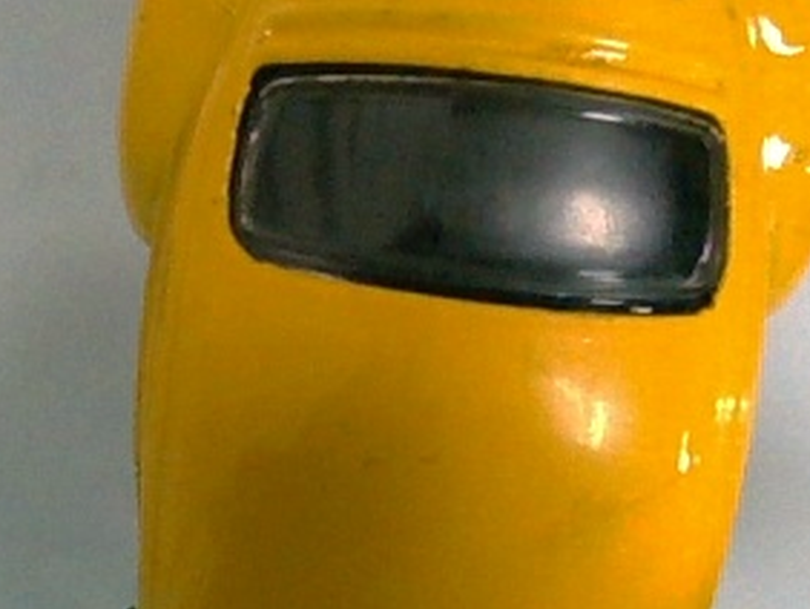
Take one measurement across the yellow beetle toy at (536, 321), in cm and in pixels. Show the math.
True size: about 3.6 cm
Edge pixels: (145, 321), (765, 321)
Size in the image = 765 - 145 = 620 px
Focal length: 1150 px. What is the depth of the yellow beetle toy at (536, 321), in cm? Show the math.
Distance from the camera = focal length * true size / size in the image = 1150 * 3.6 / 620 = 6.7 cm
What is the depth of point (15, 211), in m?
0.14
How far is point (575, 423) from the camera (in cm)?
6.3
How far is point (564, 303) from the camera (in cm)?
6.3
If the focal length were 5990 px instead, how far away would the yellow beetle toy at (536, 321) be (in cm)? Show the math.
Distance from the camera = focal length * true size / size in the image = 5990 * 3.6 / 620 = 34.8 cm
